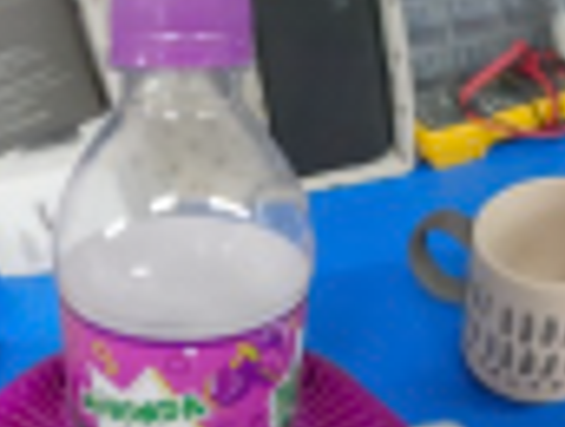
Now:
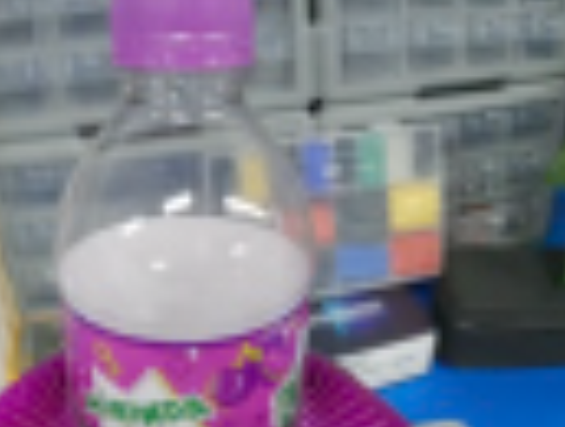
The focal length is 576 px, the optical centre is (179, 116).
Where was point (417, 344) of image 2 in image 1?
out of view
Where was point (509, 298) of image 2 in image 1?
out of view
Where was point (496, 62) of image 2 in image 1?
out of view
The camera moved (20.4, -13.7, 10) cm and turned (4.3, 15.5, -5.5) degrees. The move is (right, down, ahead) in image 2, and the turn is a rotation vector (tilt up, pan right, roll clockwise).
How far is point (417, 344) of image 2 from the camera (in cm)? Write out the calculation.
In image 1: out of view, so can't triangulate
Estimated depth ≈ 38.7 cm
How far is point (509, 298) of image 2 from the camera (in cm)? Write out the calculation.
In image 1: out of view, so can't triangulate
Estimated depth ≈ 37.7 cm
